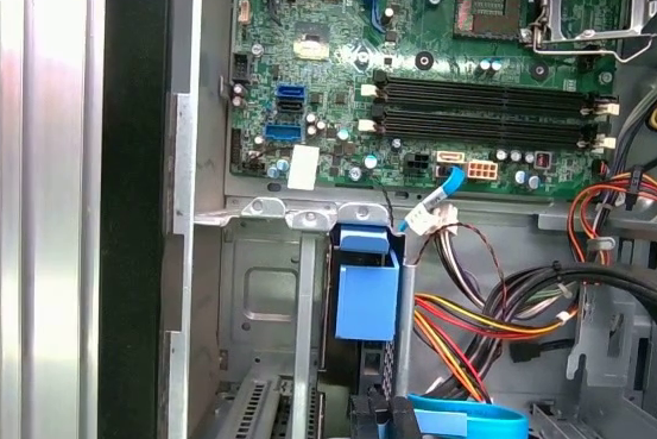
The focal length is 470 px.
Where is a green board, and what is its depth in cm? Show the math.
Pixel: (341, 54)
Opposite edges: (249, 56), (613, 75)
Size in pixels = sqrt((613 - 249)**2 + (75 - 56)**2) = 364 px
Physical size ~ 23.2 cm
Depth = focal length * physical size / size in pixels = 470 * 23.2 / 364 = 30.0 cm
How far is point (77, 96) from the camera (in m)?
0.309
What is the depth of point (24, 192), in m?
0.312
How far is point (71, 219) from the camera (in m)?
0.315
